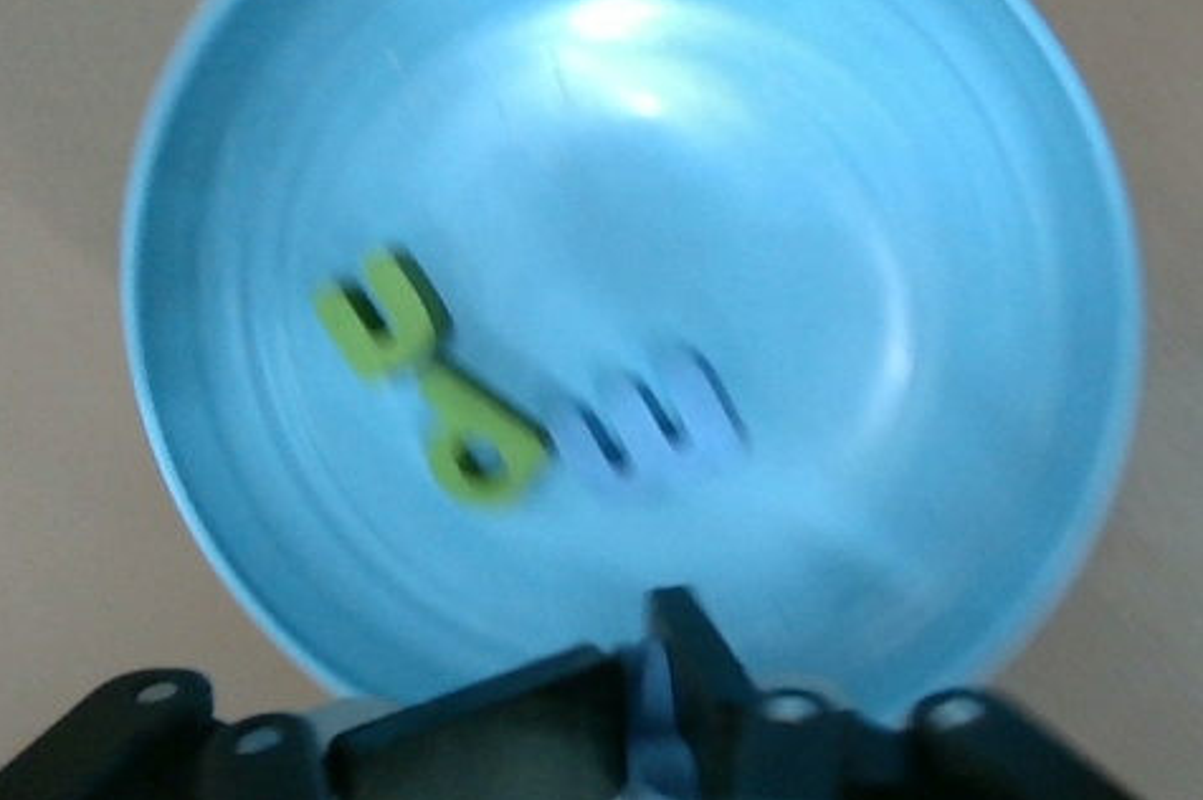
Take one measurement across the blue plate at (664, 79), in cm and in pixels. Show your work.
True span: about 19.7 cm
Edges: (125, 233), (1135, 269)
Apparent span = sqrt((1135 - 125)^2 + (269 - 233)^2) = 1011 px
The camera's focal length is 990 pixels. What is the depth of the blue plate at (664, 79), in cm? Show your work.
Distance = focal length * true span / apparent span = 990 * 19.7 / 1011 = 19.3 cm
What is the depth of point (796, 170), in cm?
20.3
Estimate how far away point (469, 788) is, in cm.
9.5
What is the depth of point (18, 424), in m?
0.236
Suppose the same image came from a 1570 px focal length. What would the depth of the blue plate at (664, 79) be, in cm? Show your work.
Distance = focal length * true span / apparent span = 1570 * 19.7 / 1011 = 30.6 cm
